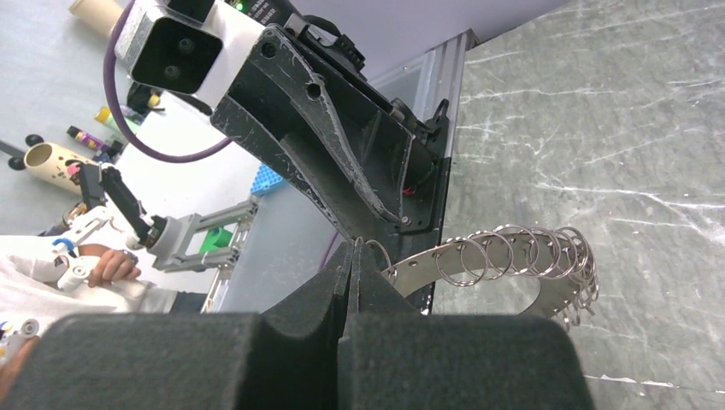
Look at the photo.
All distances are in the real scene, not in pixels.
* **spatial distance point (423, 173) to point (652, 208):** 262 mm
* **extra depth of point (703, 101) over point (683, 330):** 72 mm
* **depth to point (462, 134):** 543 mm
